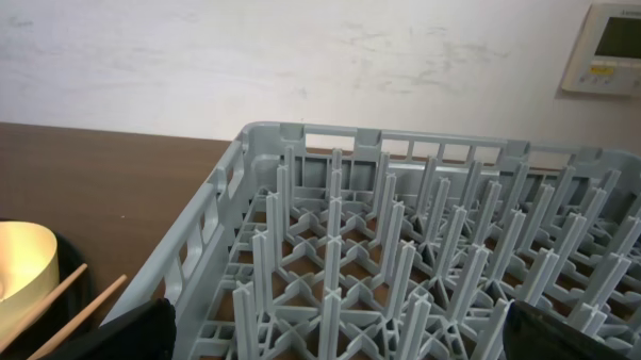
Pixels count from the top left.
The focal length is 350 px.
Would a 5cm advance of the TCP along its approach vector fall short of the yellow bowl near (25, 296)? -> Yes.
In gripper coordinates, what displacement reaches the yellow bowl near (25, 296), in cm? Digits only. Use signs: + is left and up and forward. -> +22.7, -10.2, +12.0
